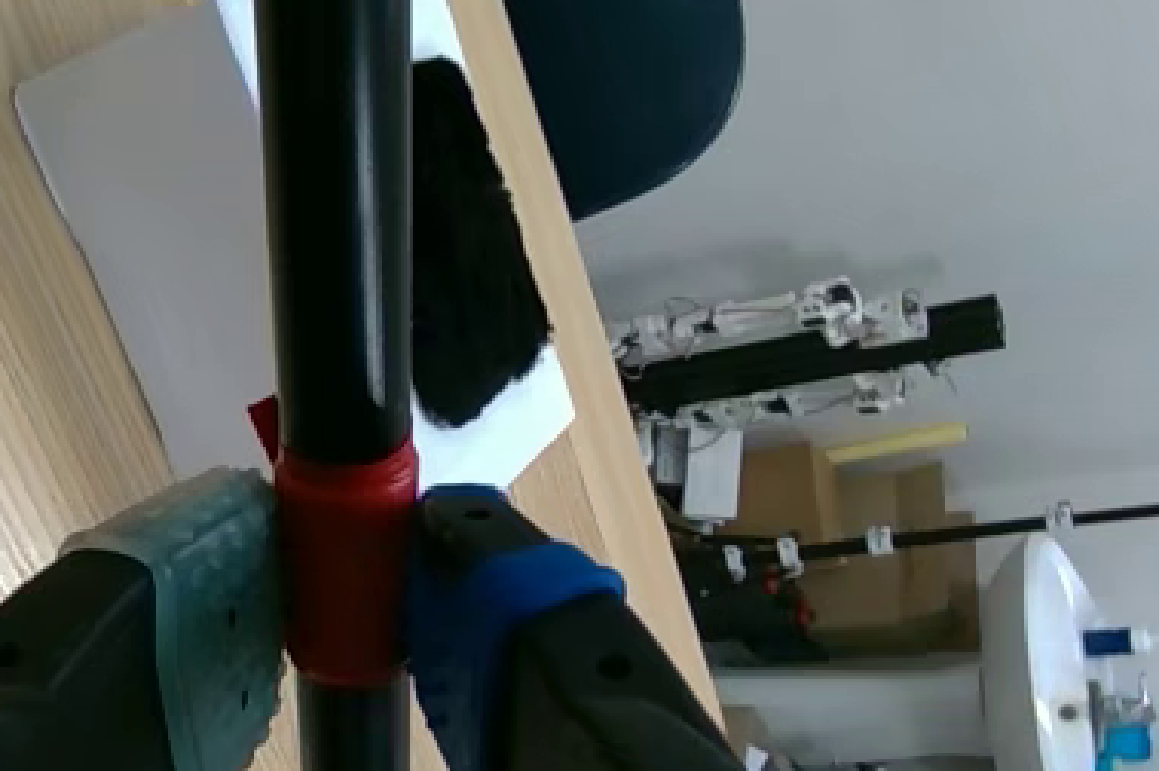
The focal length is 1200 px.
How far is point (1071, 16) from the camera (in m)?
1.49
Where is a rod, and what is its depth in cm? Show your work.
Pixel: (331, 374)
Edge pixels: (279, 495), (414, 494)
Apparent size = √((414 - 279)² + (495 - 494)²) = 135 px
Real size ≈ 1.3 cm
Depth = focal length × real size / apparent size = 1200 × 1.3 / 135 = 11.6 cm
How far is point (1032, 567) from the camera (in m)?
2.10
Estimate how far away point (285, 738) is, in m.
0.39
